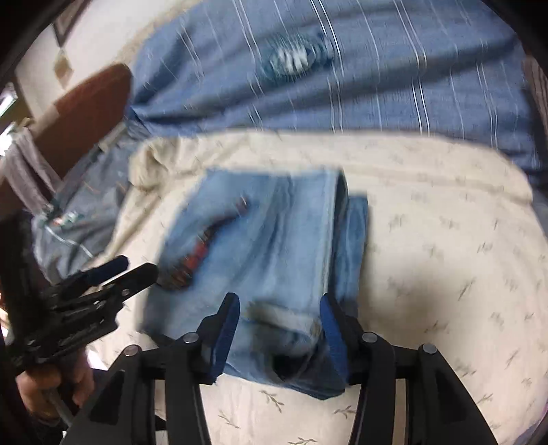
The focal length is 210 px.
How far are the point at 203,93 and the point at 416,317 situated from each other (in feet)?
1.708

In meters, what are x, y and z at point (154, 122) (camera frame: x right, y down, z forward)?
(-0.344, -0.331, 0.447)

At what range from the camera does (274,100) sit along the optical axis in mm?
334

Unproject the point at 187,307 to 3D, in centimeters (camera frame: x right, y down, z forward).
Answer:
(-7.9, 5.9, 16.7)

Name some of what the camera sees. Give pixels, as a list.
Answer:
- brown headboard (86, 113)

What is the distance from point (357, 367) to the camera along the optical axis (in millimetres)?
63

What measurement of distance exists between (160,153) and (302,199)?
0.385m

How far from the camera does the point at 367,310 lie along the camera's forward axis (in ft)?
0.524

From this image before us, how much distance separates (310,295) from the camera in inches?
5.24

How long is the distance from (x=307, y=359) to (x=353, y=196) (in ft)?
0.496

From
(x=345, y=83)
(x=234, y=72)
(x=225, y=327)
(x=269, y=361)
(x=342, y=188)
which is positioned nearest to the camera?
(x=225, y=327)

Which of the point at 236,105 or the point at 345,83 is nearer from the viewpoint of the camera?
the point at 345,83

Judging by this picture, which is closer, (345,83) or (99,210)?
(345,83)

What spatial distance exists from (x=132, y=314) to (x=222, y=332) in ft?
0.809

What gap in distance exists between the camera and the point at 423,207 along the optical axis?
0.196 m

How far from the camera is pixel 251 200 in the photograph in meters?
0.201

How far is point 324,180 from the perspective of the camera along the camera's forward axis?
17.9 centimetres

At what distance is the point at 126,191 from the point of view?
15.16 inches
